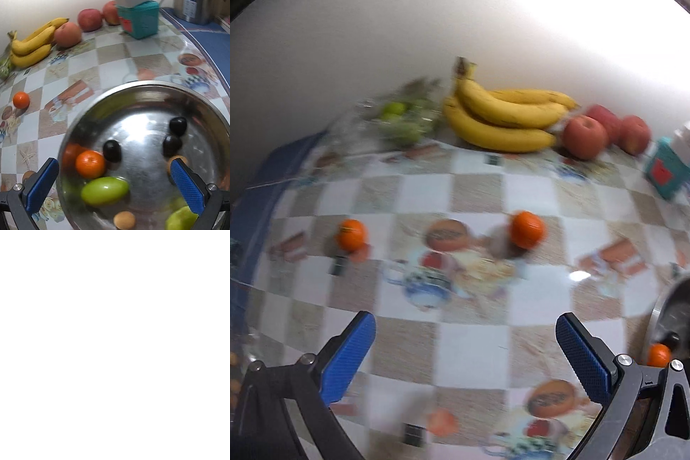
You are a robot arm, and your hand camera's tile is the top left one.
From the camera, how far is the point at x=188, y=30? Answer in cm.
26.0 centimetres or so.

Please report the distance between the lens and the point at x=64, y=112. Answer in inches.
That's 8.5 inches.

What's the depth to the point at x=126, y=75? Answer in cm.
Close to 22.0 centimetres.

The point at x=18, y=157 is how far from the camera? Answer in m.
Depth: 0.199 metres.

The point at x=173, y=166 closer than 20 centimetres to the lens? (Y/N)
Y

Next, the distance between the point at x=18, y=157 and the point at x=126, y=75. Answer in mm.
Around 260 millimetres.

